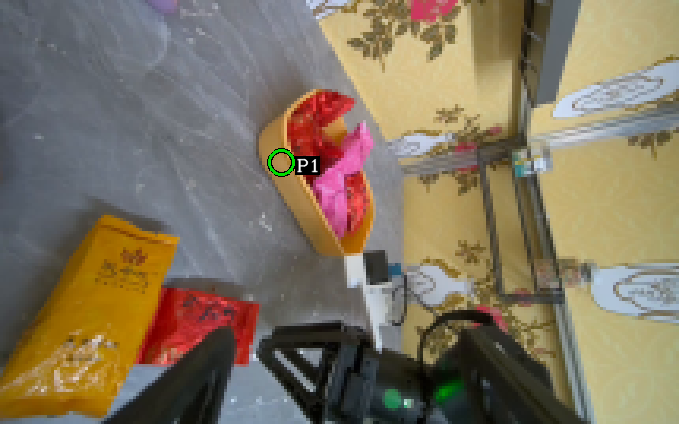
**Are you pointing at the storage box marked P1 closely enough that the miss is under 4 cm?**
Nope.

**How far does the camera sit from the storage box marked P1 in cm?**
29.2 cm.

